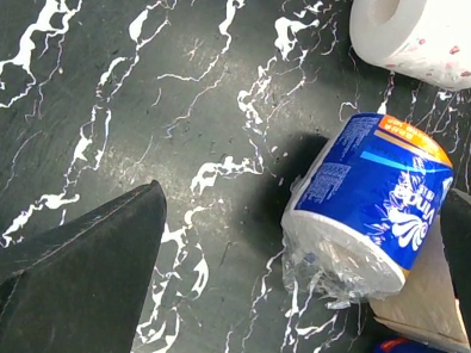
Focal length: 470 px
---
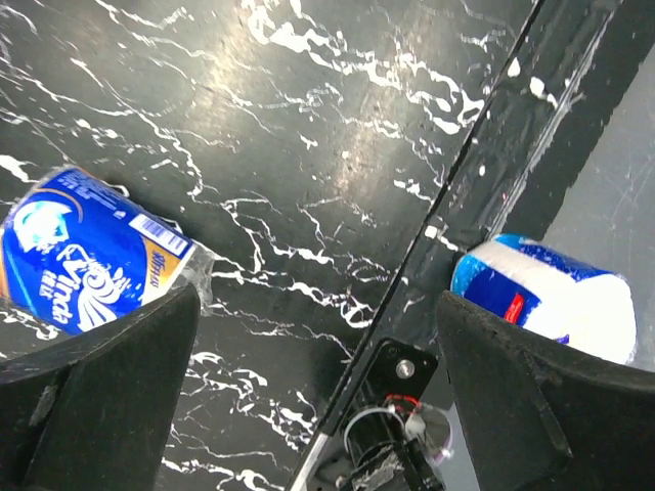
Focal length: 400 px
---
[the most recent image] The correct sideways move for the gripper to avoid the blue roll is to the right.
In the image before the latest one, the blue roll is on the right.
